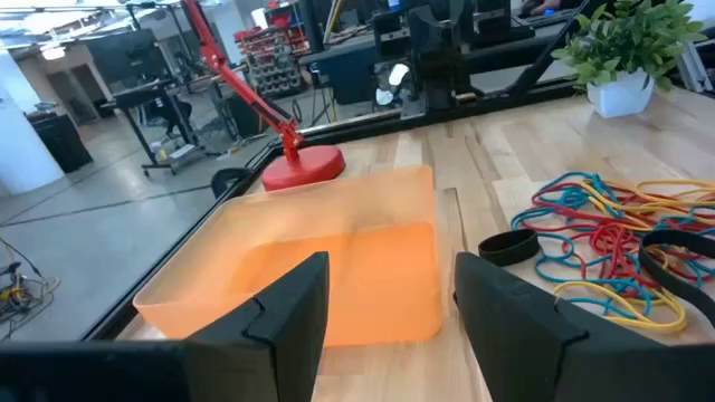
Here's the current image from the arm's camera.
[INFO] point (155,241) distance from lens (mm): 2137
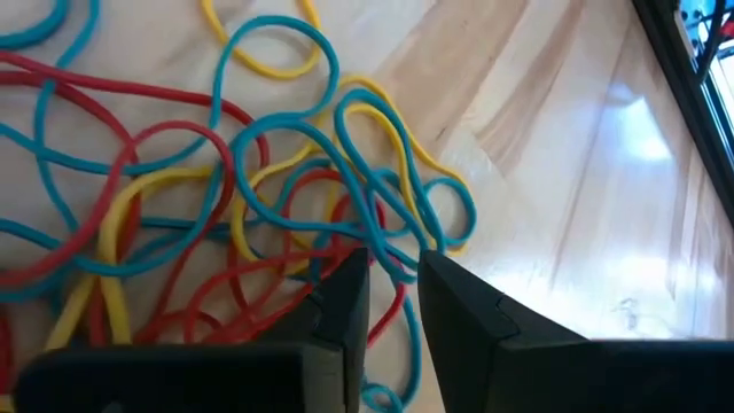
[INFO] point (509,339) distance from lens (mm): 61
